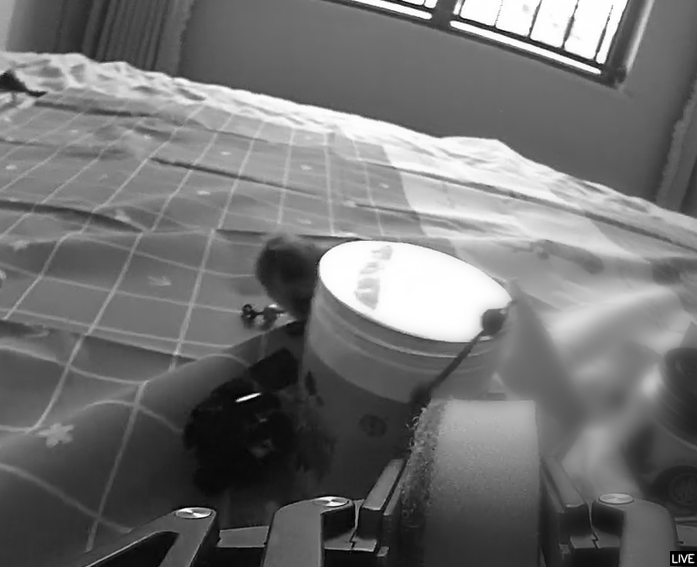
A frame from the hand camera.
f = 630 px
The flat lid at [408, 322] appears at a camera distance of 20.4 cm.
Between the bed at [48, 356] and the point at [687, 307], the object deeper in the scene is the point at [687, 307].
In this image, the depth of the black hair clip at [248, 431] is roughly 24.7 cm.
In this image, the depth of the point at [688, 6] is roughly 186.1 cm.
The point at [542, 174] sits 120.0 cm from the camera.
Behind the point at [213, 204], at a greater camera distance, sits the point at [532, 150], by 158.3 cm.
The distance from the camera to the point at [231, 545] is 9.2 cm.
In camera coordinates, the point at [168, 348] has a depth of 31.3 cm.
